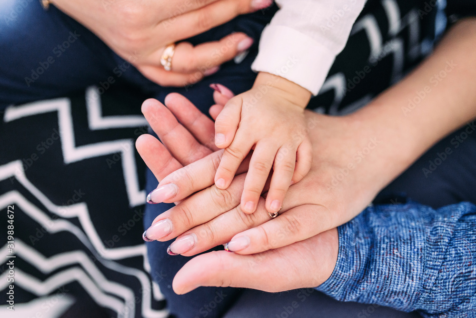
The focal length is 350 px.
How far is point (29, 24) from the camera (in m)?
0.273
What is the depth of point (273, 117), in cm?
24.9
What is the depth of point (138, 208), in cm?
32.6
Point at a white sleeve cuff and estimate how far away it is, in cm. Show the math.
Pixel: (293, 57)
Opposite edges: (260, 41), (327, 72)
Apparent size = sqrt((327 - 260)^2 + (72 - 41)^2) = 74 px
True size: about 5.6 cm
Depth = focal length * true size / apparent size = 350 * 5.6 / 74 = 26.5 cm
